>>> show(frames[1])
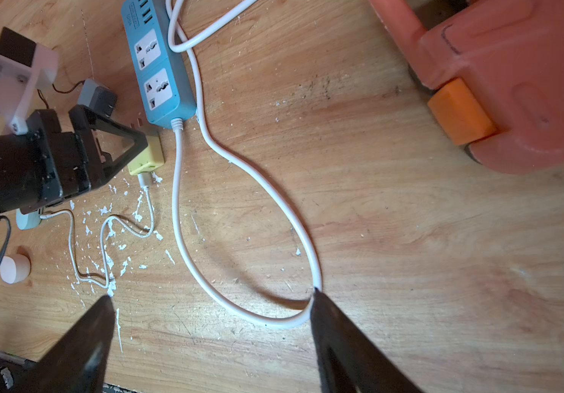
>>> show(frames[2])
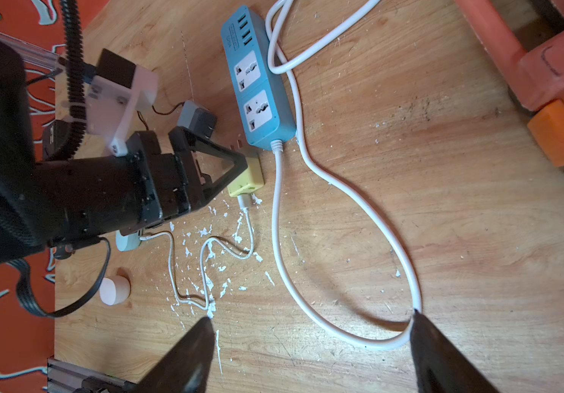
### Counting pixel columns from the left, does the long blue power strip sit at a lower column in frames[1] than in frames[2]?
yes

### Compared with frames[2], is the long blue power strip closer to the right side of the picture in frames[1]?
no

